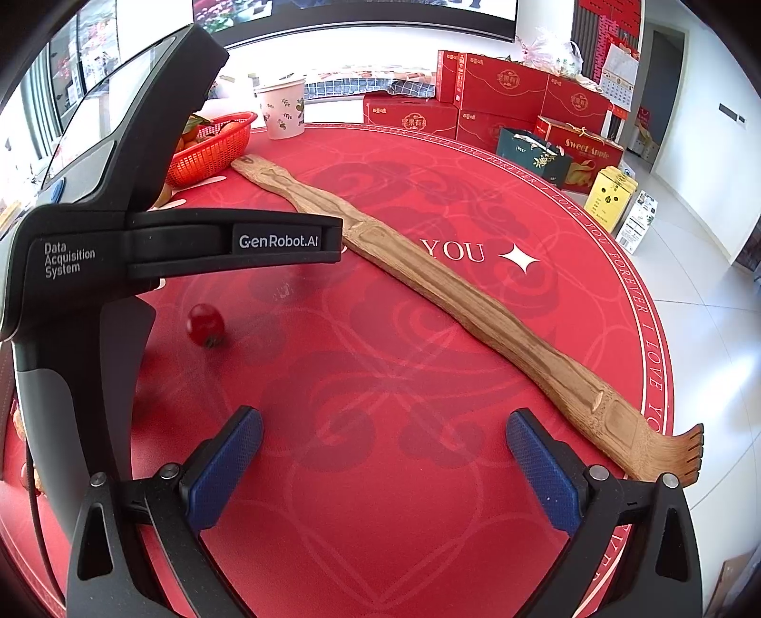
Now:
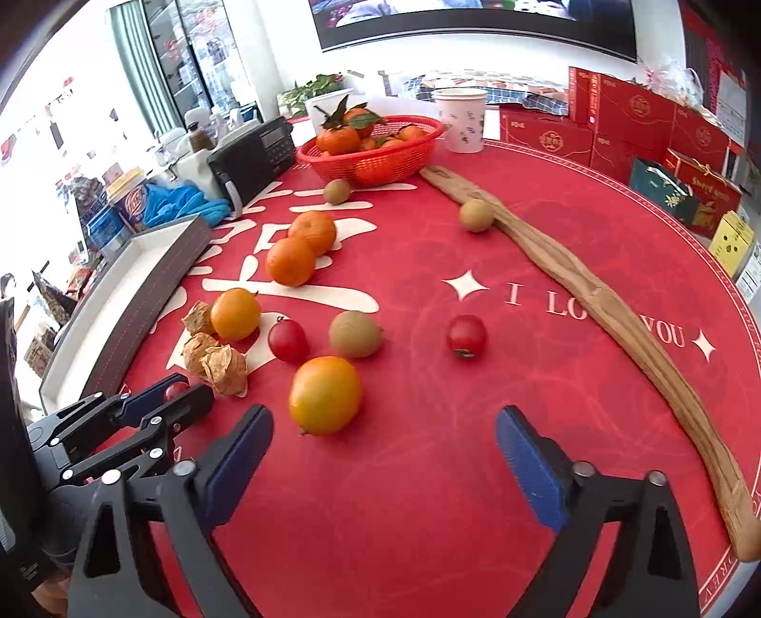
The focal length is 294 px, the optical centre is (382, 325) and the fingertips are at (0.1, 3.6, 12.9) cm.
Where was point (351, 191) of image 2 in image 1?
[173, 192]
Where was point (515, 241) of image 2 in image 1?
[290, 202]
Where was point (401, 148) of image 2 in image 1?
[211, 142]
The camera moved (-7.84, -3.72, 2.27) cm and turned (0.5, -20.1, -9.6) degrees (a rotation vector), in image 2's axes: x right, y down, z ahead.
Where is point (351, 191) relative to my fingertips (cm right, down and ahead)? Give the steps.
Same point in image 1: (173, 192)
Lens distortion: too large to triangulate
Depth ≈ 27.6 cm
Right of the camera ≈ -3.2 cm
Down from the camera ≈ -13.6 cm
Offset = (right, down, depth) − fingertips = (-3.2, -13.6, 27.6) − (0.1, 3.6, 12.9) = (-3.3, -17.2, 14.7) cm
Between the fingers? no
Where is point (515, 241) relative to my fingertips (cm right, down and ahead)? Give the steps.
Same point in image 1: (290, 202)
Lens distortion: too large to triangulate
Depth ≈ 19.9 cm
Right of the camera ≈ 10.0 cm
Down from the camera ≈ -6.3 cm
Offset = (right, down, depth) − fingertips = (10.0, -6.3, 19.9) − (0.1, 3.6, 12.9) = (9.9, -9.9, 7.0) cm
Between the fingers? no
